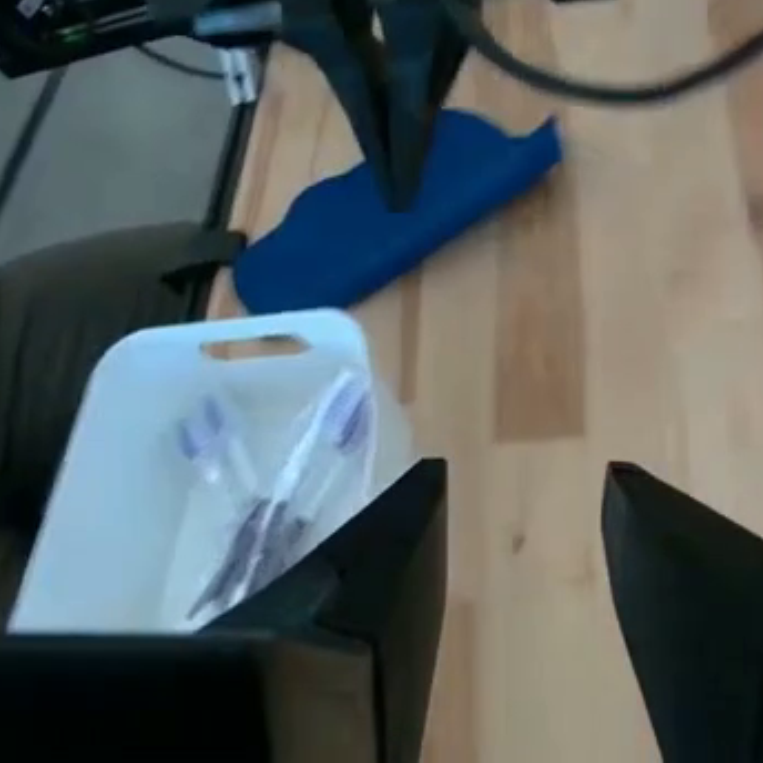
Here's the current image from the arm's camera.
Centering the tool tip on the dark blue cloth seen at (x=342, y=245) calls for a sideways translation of 8.1 cm left.
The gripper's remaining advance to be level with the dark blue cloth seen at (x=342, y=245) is 33.2 cm.
